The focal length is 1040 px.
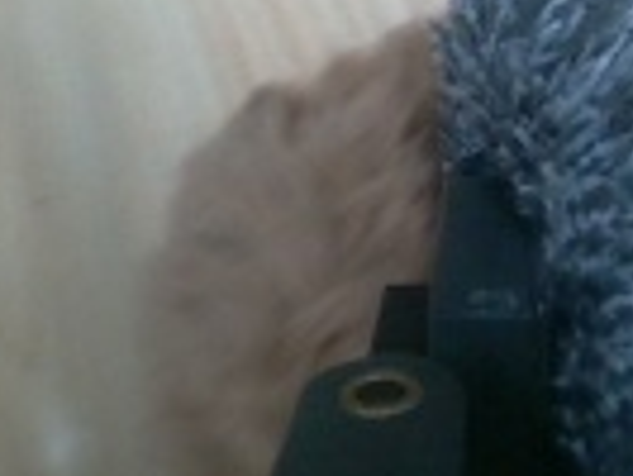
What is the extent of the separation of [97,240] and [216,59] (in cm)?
4.6

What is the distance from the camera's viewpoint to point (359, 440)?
70 millimetres

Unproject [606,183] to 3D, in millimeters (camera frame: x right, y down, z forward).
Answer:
(23, -4, 81)

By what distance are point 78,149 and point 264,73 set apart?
0.140ft

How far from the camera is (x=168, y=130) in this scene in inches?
9.09

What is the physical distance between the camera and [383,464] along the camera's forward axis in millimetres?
67

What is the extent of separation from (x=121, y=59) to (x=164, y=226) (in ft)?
0.132

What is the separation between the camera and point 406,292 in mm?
97

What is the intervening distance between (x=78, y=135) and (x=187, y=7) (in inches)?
1.44

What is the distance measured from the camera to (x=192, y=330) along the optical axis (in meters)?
0.219

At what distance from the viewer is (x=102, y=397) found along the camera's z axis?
22.1cm

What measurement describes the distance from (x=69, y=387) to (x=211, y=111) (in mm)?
63

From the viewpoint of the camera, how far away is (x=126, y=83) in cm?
23.6

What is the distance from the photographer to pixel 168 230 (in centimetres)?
22.5

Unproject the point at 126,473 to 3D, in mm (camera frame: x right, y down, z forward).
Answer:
(-36, 46, 216)

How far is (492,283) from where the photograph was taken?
0.272ft

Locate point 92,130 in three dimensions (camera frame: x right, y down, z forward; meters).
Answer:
(-0.047, -0.024, 0.235)
